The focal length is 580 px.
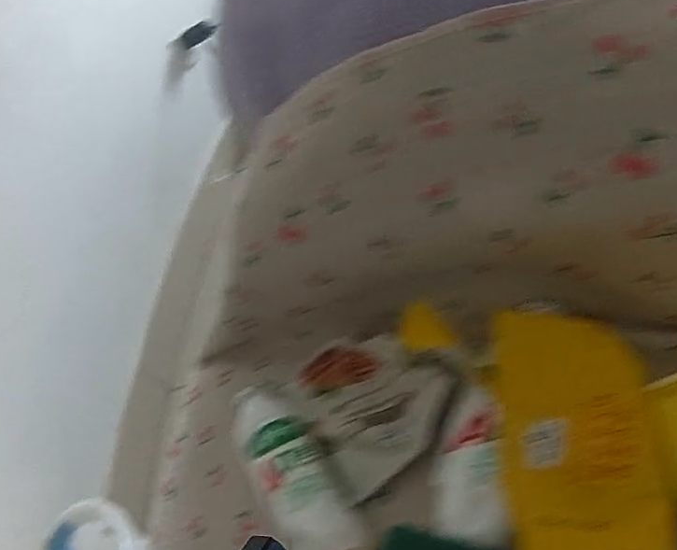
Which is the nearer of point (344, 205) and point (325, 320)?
point (344, 205)

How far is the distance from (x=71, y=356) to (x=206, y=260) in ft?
1.35

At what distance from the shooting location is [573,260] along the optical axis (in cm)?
22.0

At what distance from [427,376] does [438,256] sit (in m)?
0.07

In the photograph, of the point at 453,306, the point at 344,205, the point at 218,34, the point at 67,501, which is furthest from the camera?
the point at 67,501

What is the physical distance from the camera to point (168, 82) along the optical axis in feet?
3.97

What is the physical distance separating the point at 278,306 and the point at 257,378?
65 mm

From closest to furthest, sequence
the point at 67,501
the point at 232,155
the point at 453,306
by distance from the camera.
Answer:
the point at 453,306 < the point at 67,501 < the point at 232,155

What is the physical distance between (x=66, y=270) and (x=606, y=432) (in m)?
0.85

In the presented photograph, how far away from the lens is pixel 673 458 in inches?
6.82

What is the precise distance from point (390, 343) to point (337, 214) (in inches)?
3.41

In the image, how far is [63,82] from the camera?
3.009 ft

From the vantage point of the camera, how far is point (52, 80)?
35.12 inches

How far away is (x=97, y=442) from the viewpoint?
2.605 ft

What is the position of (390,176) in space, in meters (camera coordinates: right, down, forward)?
(0.020, -0.040, 0.232)

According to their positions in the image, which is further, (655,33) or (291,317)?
(291,317)

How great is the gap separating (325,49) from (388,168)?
0.06m

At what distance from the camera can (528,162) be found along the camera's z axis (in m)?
0.20

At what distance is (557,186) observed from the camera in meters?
0.20

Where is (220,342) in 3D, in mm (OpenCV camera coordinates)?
(-78, 41, 372)

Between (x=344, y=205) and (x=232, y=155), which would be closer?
(x=344, y=205)

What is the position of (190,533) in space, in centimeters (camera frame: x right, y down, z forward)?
(-9.4, 14.5, 30.9)

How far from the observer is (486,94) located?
7.83 inches
